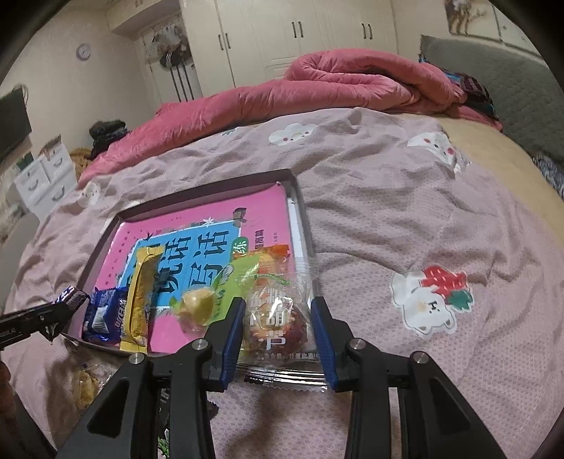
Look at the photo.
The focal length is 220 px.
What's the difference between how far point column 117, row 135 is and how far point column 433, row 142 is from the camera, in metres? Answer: 1.162 meters
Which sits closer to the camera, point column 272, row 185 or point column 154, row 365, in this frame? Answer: point column 154, row 365
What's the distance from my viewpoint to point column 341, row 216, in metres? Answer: 0.221 meters
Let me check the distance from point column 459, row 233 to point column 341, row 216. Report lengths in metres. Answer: 0.141 meters
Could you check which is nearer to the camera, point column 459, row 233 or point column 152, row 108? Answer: point column 459, row 233
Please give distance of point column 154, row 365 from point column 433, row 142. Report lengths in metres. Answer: 0.425 meters
